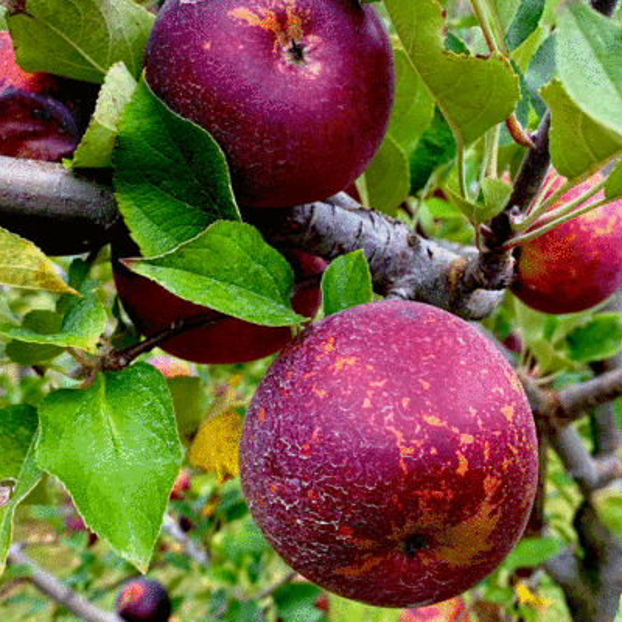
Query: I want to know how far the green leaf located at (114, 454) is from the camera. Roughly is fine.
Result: around 0.27 meters
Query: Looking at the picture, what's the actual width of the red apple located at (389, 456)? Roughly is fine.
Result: around 0.08 meters
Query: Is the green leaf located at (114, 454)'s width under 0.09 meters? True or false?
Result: true
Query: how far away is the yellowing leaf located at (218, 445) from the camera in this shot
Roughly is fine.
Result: around 0.36 meters
